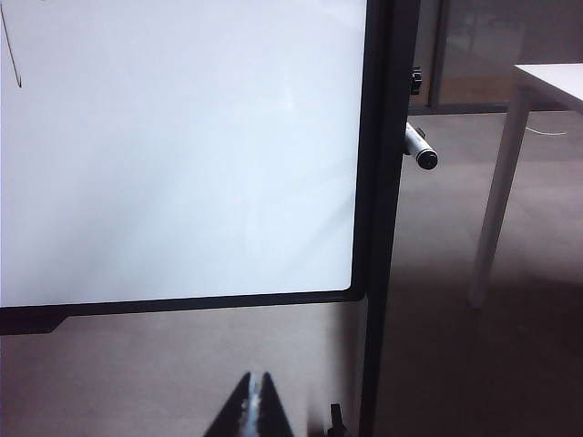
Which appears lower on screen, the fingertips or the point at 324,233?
In the photo, the fingertips appear lower than the point at 324,233.
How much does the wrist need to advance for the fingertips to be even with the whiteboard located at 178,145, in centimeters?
That'd be 27.6 cm.
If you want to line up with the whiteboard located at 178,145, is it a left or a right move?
Pretty sure it's left.
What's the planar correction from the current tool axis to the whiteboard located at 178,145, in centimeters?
You'd move 9.9 cm to the left and 5.3 cm down.
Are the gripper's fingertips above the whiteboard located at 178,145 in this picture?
No.
